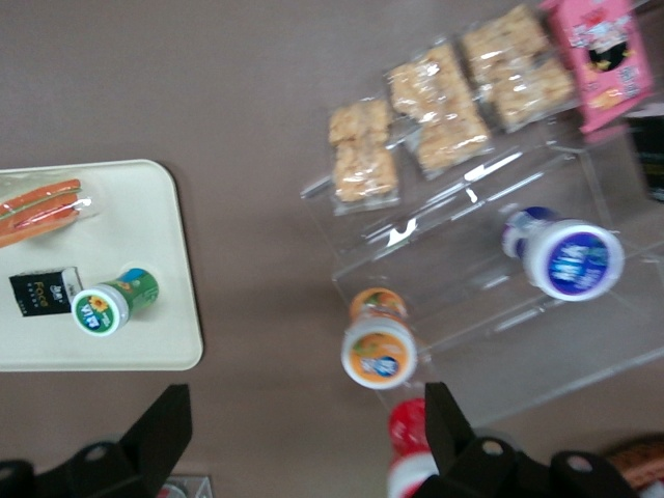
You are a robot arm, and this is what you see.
Can you tell how far the spot at pixel (490,53) is from the camera? No need to be exact.
Answer: 0.36 metres.
In this picture, how far from the camera is the spot at pixel (519,45)? No need to be exact.
Answer: 0.36 metres.
What distance separates the spot at pixel (519,45) from the green gum near (112,301)? No need to be exact.
Answer: 0.46 metres.
Can you tell how far the green gum near (112,301) is from the camera? No need to be exact.
Answer: 0.41 metres.
